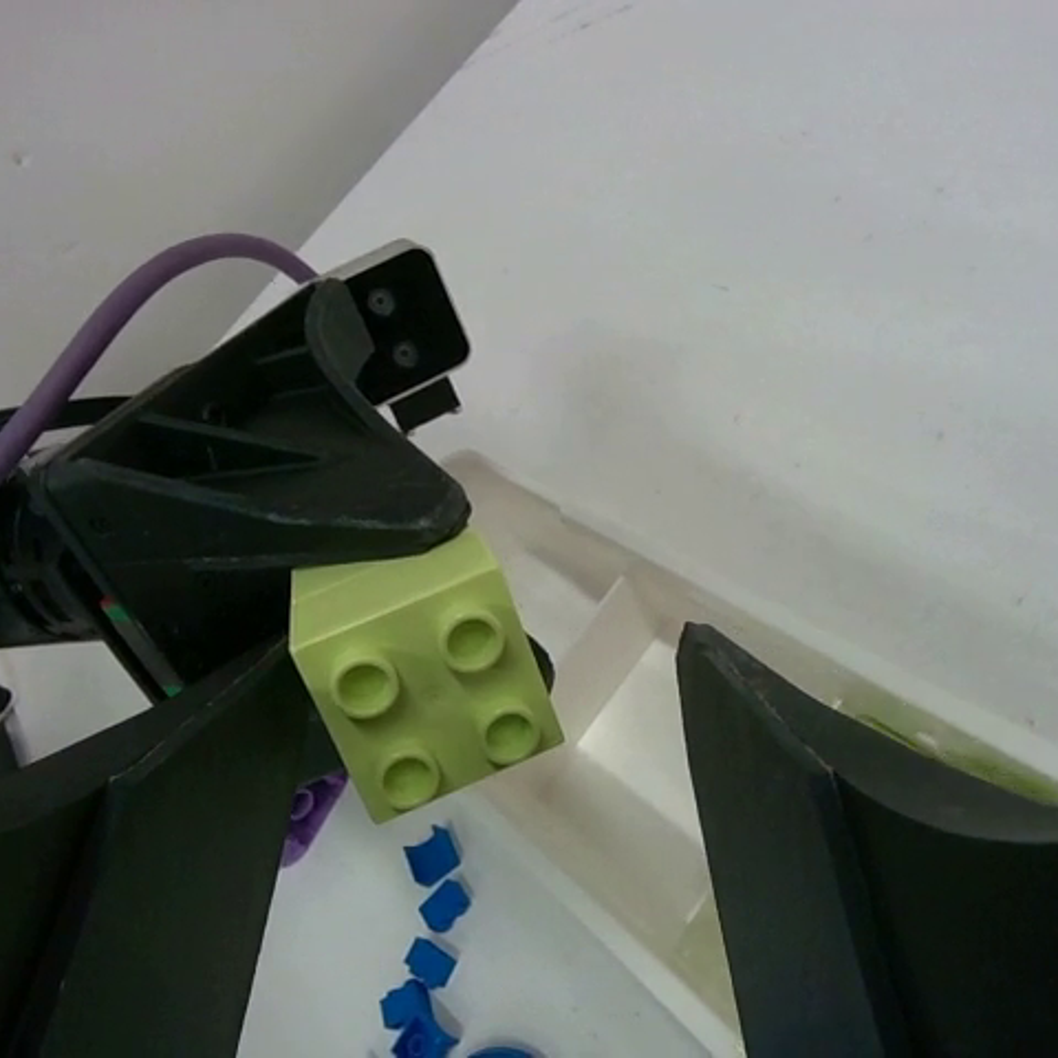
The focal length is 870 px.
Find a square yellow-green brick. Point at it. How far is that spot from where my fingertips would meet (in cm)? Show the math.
Where the fingertips would meet: at (493, 648), depth: about 14.9 cm
Square yellow-green brick: at (415, 660), depth: about 12.9 cm
Ahead = object depth - fingertip depth = 12.9 - 14.9 = -2.0 cm
Right of the fingertips: about -1.1 cm
Down from the fingertips: about -0.1 cm
Total distance = sqrt(ahead^2 + right^2 + down^2) = sqrt((-2.0)^2 + (-1.1)^2 + (-0.1)^2) = 2.3 cm
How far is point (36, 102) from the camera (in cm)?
60.7
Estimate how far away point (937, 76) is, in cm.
40.5
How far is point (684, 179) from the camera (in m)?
0.467
